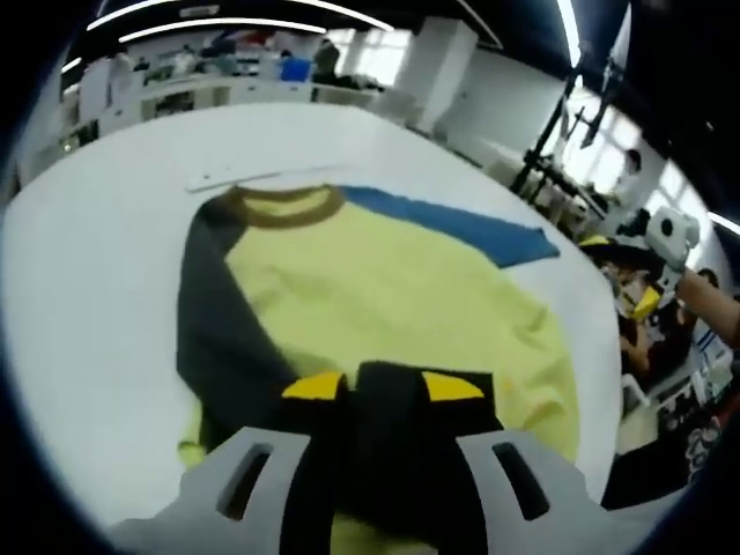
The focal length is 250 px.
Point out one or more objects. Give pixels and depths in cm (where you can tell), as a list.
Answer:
- blue sleeve (463, 226): 33.4 cm
- brown collar (283, 206): 23.3 cm
- dark grey sleeve (213, 324): 11.7 cm
- yellow shirt (380, 278): 20.3 cm
- white table (93, 301)

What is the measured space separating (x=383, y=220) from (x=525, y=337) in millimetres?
192

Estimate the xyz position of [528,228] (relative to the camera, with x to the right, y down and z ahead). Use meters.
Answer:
(0.313, -0.092, 0.443)

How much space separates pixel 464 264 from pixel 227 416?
0.24 m

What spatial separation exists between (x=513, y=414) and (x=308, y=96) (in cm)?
247.9

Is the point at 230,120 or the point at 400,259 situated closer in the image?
the point at 400,259

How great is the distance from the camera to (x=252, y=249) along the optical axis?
0.605 ft

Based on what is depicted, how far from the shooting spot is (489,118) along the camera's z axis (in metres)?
3.47

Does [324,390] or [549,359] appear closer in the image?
[324,390]

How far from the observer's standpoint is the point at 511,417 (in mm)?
125

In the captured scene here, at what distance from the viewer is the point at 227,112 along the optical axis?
49.5 centimetres

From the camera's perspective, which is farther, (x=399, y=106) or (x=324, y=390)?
(x=399, y=106)

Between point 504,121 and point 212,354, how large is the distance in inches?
189.14

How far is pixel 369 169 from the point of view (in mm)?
385

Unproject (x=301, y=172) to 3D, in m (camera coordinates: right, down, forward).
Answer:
(-0.110, -0.138, 0.311)

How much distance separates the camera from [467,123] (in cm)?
374.0

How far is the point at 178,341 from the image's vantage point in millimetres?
107

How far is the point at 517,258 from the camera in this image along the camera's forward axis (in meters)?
0.32
